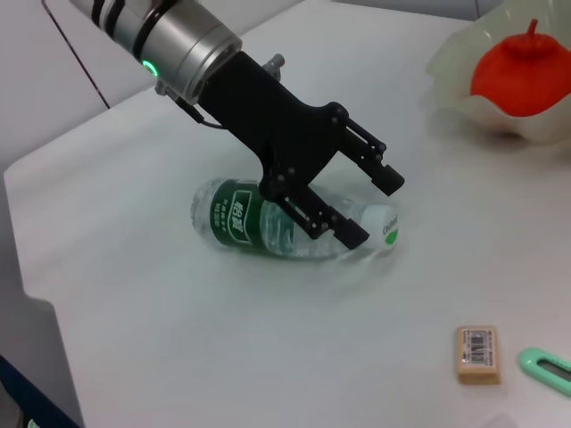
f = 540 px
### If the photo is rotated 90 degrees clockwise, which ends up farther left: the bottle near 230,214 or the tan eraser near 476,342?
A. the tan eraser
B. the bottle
A

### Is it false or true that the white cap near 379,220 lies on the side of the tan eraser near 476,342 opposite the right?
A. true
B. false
A

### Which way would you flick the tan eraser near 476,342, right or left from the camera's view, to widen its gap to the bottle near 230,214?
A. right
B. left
A

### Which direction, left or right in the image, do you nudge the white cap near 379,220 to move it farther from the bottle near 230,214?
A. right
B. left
A

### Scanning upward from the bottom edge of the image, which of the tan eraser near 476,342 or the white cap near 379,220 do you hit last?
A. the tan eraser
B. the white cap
B

